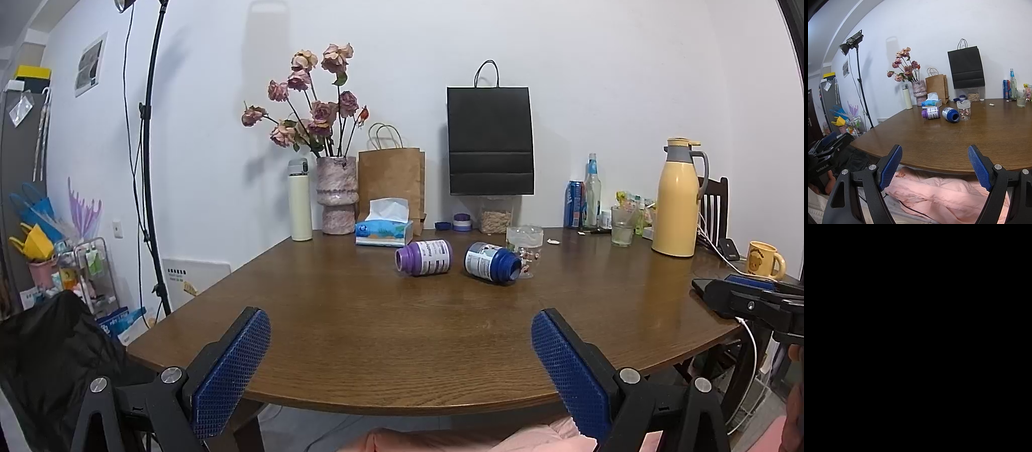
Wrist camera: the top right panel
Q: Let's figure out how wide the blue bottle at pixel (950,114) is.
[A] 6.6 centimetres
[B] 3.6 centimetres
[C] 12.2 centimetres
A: A
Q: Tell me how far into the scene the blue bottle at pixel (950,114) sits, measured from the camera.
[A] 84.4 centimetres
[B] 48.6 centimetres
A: B
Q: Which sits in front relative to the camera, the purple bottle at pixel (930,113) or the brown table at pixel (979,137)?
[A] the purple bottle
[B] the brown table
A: B
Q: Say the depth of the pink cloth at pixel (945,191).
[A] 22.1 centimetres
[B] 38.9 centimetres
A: A
